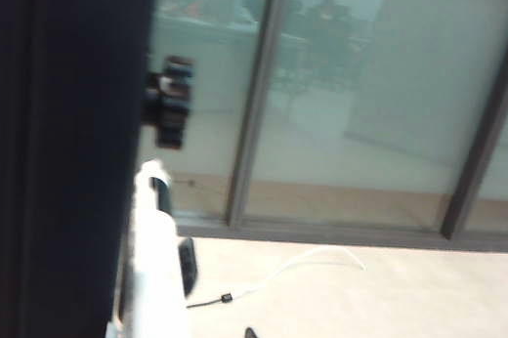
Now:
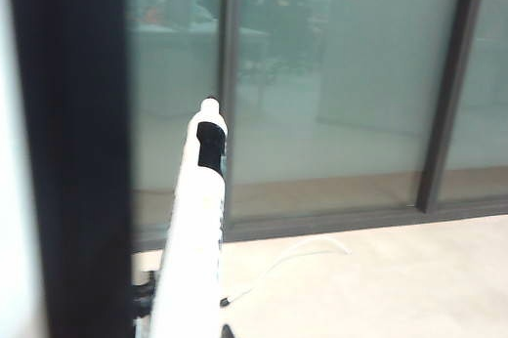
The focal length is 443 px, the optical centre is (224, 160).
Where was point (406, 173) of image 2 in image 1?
[435, 196]
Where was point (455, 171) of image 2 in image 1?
[487, 201]
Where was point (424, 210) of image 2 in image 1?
[448, 237]
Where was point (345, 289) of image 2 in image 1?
[355, 305]
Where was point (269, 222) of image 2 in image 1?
[283, 225]
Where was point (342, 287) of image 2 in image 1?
[352, 303]
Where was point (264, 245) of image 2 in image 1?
[275, 248]
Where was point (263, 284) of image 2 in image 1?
[269, 287]
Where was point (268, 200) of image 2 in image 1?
[286, 202]
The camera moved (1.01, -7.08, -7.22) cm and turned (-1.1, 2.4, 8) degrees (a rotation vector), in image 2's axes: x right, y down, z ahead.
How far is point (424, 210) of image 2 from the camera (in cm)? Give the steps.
Match in image 1: (448, 237)
Lens distortion: small
With the camera's turn undone = (448, 237) rotated by (1.1, -2.4, -8) degrees = (432, 197)
Shift in y = 197 − 210 = -13 px
Pixels from centre = 197 − 160 = 37 px
Depth = (focal length × move down − pixels from centre × move ahead) ÷ shift = (443 × (-7.08) − 37 × (-7.22)) ÷ (-13) = (-3136.44 − (-267.14)) ÷ (-13) = -2869.3 ÷ (-13) = 220.7 cm
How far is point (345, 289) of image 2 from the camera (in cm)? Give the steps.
Match in image 1: (355, 305)
Lens distortion: small
With the camera's turn undone = (355, 305) rotated by (1.1, -2.4, -8) degrees = (352, 276)
Shift in y = 276 − 289 = -13 px
Pixels from centre = 276 − 160 = 116 px
Depth = (focal length × move down − pixels from centre × move ahead) ÷ shift = (443 × (-7.08) − 116 × (-7.22)) ÷ (-13) = (-3136.44 − (-837.52)) ÷ (-13) = -2298.92 ÷ (-13) = 176.8 cm
